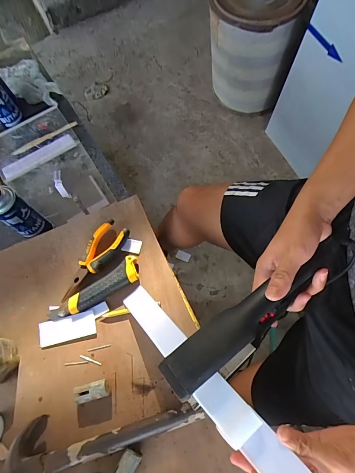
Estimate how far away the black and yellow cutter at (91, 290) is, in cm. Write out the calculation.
Edges: (49, 319), (137, 258)
True size parallel to the image plane: about 18.0 cm
Size in the image = sqrt((137 - 49)^2 + (319 - 258)^2) = 107 px
Focal length: about 300 px
Depth = focal length * true size / size in the image = 300 * 18.0 / 107 = 50.5 cm
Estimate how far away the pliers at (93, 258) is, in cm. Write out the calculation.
Edges: (123, 229), (61, 302)
True size parallel to the image plane: about 16.4 cm
Size in the image = sqrt((123 - 61)^2 + (302 - 229)^2) = 96 px
Depth = focal length * true size / size in the image = 300 * 16.4 / 96 = 51.2 cm
